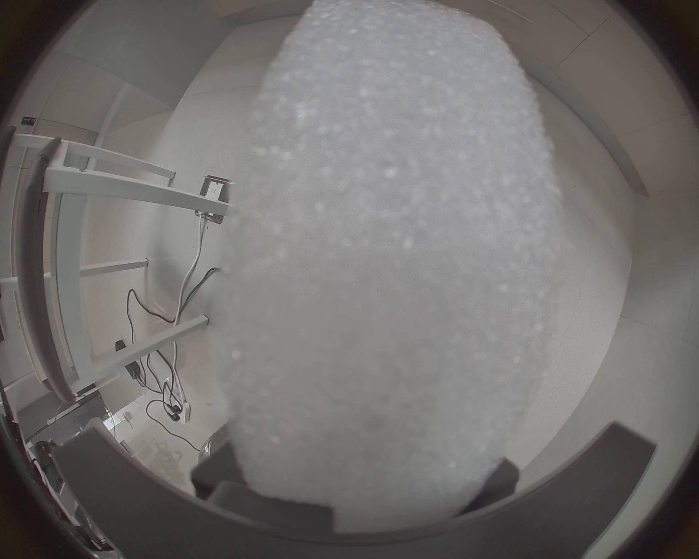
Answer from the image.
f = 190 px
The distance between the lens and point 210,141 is 0.404 m.
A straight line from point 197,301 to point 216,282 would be 0.107 m long.
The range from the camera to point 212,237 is 0.438 m.
